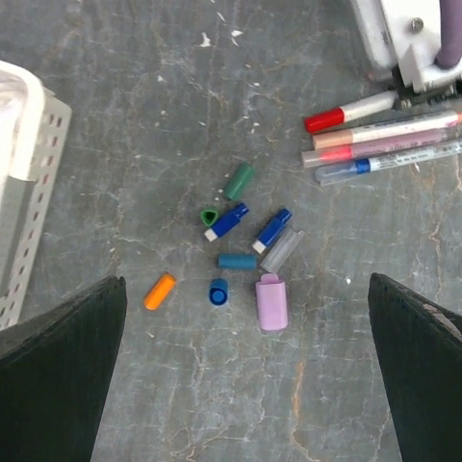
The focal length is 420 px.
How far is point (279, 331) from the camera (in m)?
0.36
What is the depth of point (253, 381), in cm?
36.3
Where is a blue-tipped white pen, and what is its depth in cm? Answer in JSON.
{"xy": [339, 172], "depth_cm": 33.6}
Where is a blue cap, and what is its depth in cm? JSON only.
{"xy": [218, 294], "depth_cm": 32.3}
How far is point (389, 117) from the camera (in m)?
0.34
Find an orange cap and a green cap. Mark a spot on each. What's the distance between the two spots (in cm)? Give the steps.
Orange cap: at (161, 289), depth ≈ 34.3 cm
Green cap: at (237, 183), depth ≈ 33.2 cm
Gap across the image ≈ 10.6 cm
Depth gap = 34.3 - 33.2 = 1.1 cm
Straight-line distance = sqrt(gap across the image^2 + depth gap^2) = sqrt(10.6^2 + 1.1^2) = 10.7 cm
